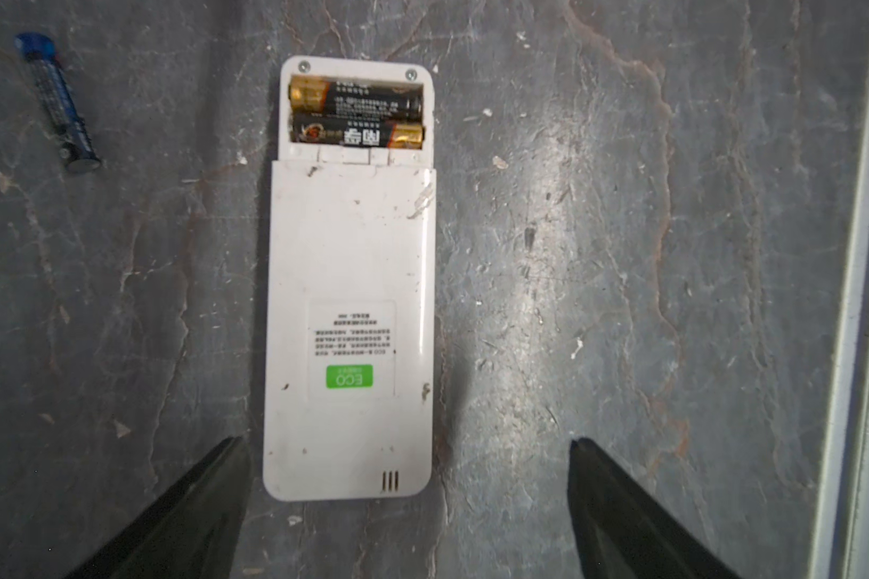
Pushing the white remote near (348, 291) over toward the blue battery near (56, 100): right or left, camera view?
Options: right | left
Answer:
left
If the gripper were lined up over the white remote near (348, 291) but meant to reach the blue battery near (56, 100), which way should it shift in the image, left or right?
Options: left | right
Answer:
left
